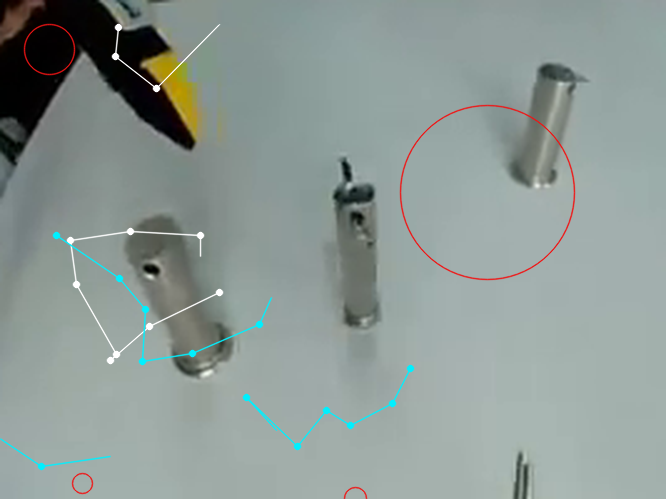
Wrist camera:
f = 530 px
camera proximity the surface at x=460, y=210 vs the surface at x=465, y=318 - The surface at x=465, y=318
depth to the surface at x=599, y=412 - 173mm
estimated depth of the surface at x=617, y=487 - 152mm
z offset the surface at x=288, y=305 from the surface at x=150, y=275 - 62mm
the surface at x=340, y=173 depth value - 280mm
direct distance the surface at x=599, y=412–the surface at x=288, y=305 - 134mm
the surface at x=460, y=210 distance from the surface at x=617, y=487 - 149mm
